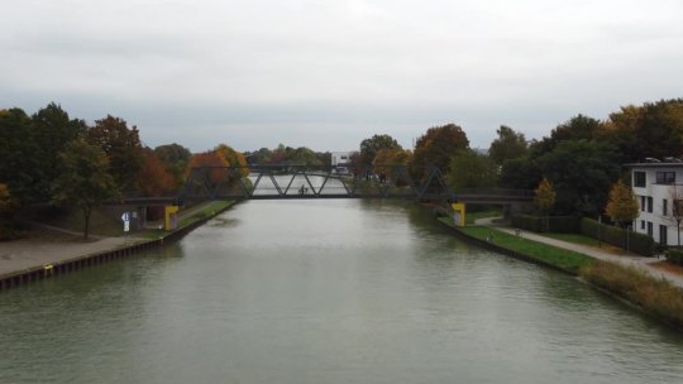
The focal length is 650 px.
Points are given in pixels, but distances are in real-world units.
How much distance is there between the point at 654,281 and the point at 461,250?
2121cm

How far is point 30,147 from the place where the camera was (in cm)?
5077

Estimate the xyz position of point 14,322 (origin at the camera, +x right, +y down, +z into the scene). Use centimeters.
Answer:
(-1368, 549, 2800)

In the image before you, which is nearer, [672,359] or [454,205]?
[672,359]

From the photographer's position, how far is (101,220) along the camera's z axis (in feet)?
191

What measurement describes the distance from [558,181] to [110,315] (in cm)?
3865

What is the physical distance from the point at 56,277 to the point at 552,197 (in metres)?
36.8

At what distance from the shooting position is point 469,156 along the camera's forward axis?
7440 cm

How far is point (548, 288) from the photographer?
33.4 m

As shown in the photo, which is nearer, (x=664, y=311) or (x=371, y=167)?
(x=664, y=311)

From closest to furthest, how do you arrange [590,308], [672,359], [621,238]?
[672,359] → [590,308] → [621,238]

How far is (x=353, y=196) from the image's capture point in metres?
60.0

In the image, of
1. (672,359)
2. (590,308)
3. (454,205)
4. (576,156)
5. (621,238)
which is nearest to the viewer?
(672,359)

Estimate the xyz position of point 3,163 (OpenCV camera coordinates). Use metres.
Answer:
(-25.01, -2.11, 49.43)

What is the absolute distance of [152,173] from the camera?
6695 cm

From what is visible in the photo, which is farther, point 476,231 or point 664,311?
point 476,231

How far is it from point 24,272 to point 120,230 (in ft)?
67.6

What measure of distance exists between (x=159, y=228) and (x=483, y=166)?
1410 inches

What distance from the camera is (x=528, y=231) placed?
54.9 m

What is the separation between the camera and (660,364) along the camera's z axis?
21264 mm

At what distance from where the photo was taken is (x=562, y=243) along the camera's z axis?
153 feet

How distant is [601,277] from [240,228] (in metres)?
45.0

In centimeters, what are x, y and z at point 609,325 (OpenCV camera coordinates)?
(1094, 546, 2610)
